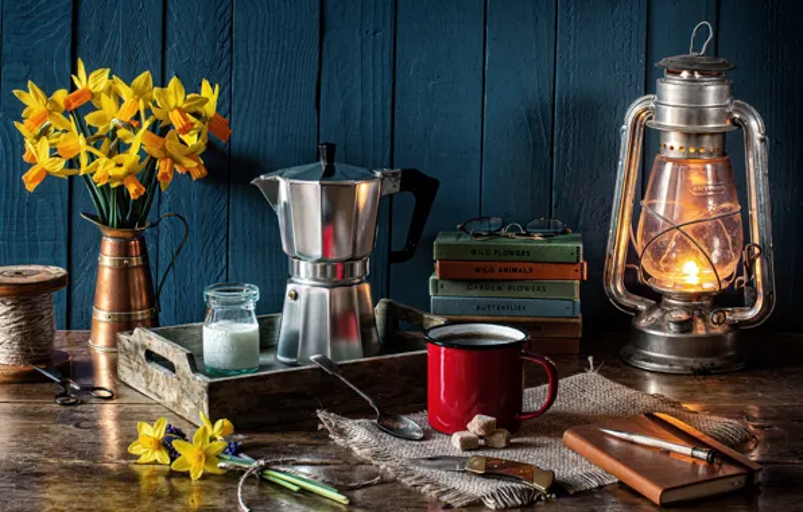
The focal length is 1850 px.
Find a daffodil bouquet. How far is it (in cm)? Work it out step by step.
Position in the image: (119, 138)
Opposite edges: (24, 140), (227, 138)
Apparent span = sqrt((227 - 24)^2 + (140 - 138)^2) = 203 px
True span ≈ 18.7 cm
Distance = focal length * true span / apparent span = 1850 * 18.7 / 203 = 170.4 cm
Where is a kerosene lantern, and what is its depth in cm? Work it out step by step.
Position in the image: (691, 221)
Opposite edges: (689, 372), (699, 24)
Apparent span = sqrt((699 - 689)^2 + (372 - 24)^2) = 348 px
True span ≈ 32.3 cm
Distance = focal length * true span / apparent span = 1850 * 32.3 / 348 = 171.7 cm
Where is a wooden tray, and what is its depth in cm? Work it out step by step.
Position in the image: (276, 380)
Opposite edges: (120, 377), (425, 372)
Apparent span = sqrt((425 - 120)^2 + (377 - 372)^2) = 305 px
True span ≈ 25.9 cm
Distance = focal length * true span / apparent span = 1850 * 25.9 / 305 = 157.1 cm
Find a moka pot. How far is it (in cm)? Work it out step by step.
Position in the image: (336, 251)
Opposite edges: (309, 361), (349, 167)
Apparent span = sqrt((349 - 309)^2 + (361 - 167)^2) = 198 px
True span ≈ 17.5 cm
Distance = focal length * true span / apparent span = 1850 * 17.5 / 198 = 163.5 cm
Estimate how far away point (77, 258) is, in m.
1.870
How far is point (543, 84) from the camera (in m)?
1.836
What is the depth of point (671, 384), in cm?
167.4
